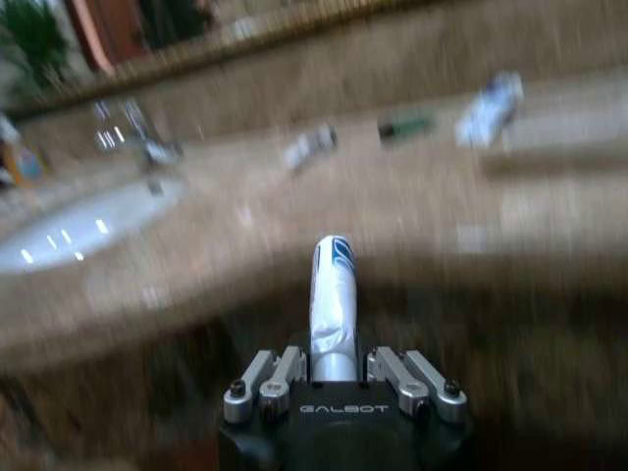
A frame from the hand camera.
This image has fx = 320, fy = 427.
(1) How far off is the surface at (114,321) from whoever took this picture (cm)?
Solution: 32.9 cm
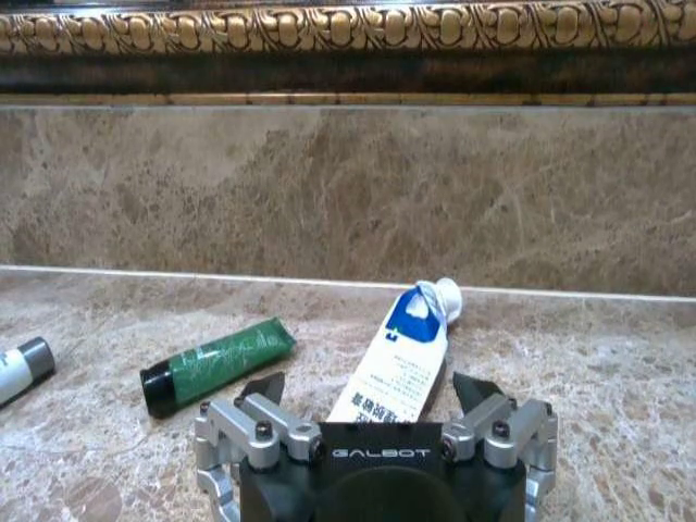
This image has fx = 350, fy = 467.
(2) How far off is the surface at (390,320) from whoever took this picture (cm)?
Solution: 25.5 cm
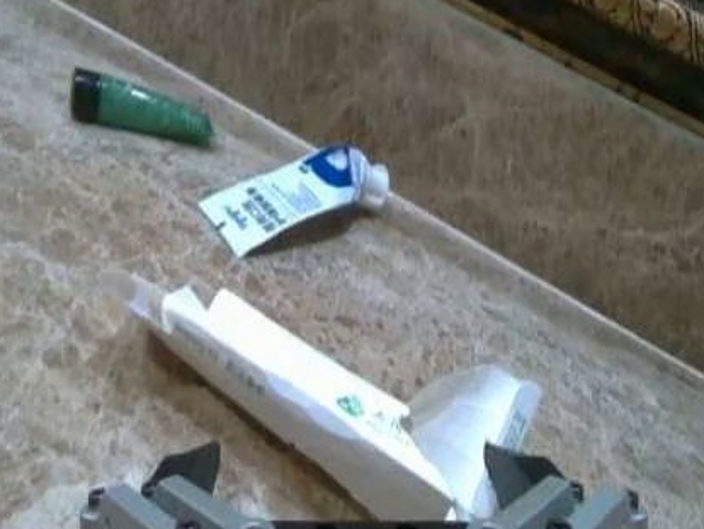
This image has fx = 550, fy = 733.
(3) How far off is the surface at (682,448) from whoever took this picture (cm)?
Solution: 35.3 cm
